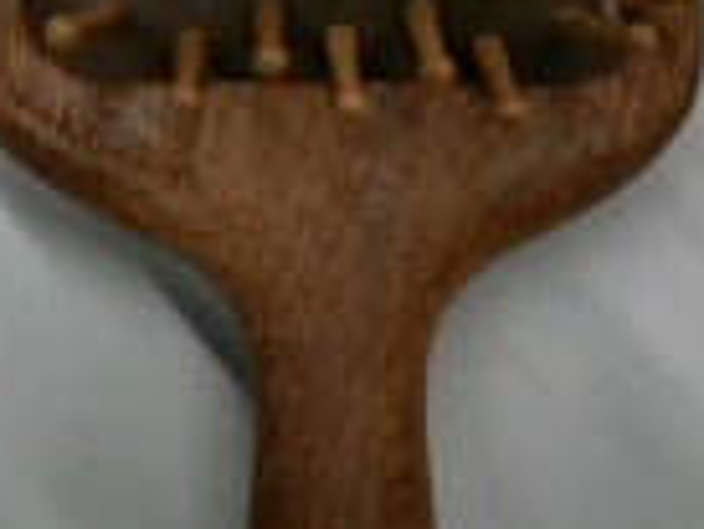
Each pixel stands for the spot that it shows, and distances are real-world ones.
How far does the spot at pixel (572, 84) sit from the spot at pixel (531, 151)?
Approximately 9 mm
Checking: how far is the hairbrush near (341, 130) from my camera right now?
Approximately 115 mm
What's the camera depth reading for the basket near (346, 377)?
Not in this picture
